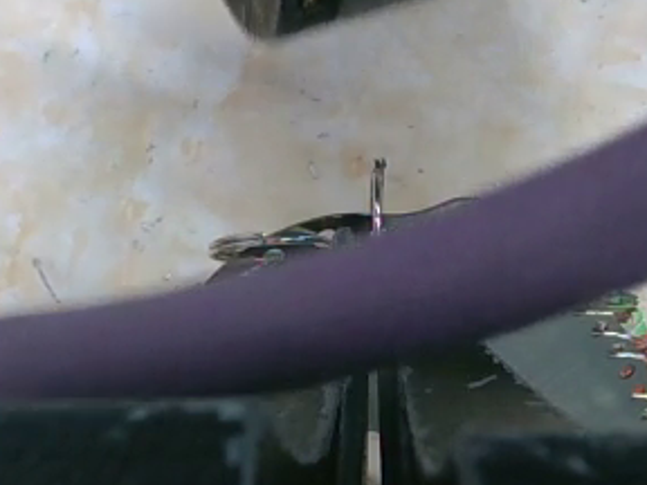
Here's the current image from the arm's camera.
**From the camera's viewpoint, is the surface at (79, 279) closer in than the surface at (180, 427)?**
no

